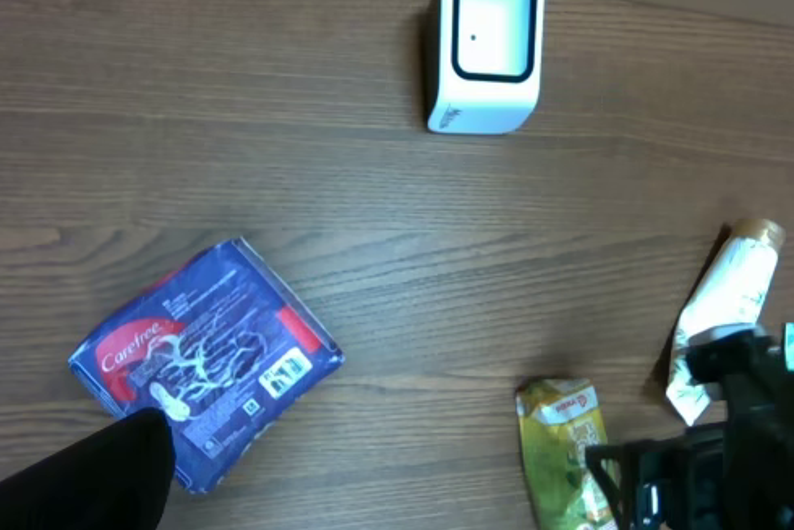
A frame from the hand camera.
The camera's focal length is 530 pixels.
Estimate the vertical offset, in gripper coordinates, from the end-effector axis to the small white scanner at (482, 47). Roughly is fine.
3cm up
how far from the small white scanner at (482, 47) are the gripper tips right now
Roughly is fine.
38cm
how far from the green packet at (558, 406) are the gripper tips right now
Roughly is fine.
36cm
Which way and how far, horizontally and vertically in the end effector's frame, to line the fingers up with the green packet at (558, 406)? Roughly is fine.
10cm right and 23cm down
